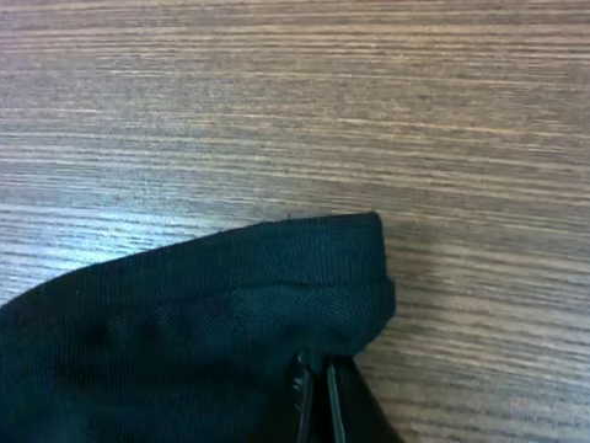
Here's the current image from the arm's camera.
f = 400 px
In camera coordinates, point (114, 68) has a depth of 0.14 m.
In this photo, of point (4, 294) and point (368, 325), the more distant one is point (4, 294).
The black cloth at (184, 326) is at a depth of 0.11 m.
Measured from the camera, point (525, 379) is 0.09 m away.
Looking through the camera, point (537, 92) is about 0.10 m away.
